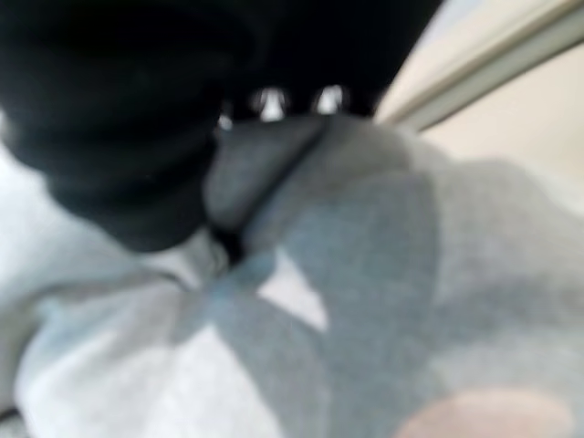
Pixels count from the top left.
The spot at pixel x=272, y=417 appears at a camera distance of 2.8 in.
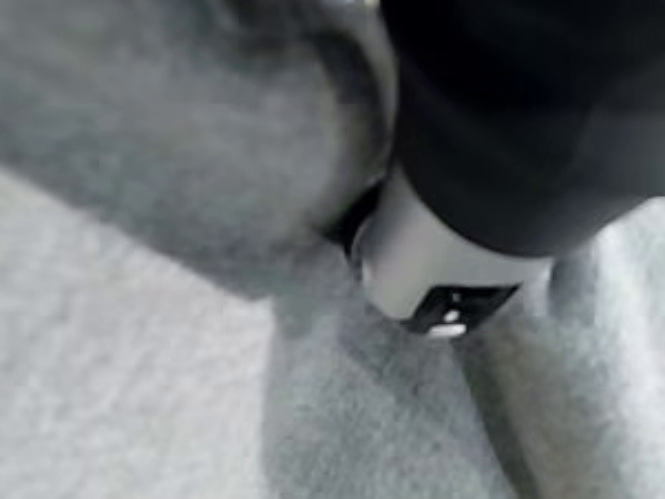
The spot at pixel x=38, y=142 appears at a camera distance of 3.0 in.
